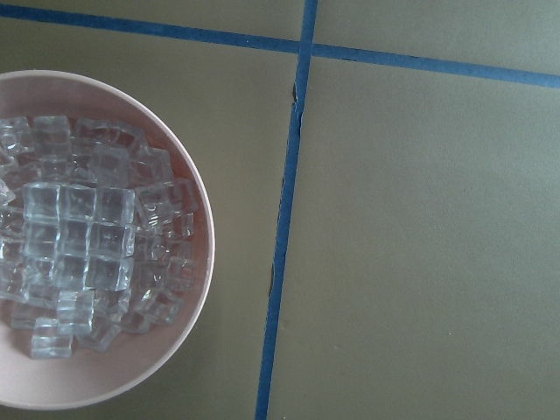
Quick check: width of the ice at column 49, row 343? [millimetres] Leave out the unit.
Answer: 26
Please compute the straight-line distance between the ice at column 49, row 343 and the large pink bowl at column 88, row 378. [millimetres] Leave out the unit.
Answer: 42
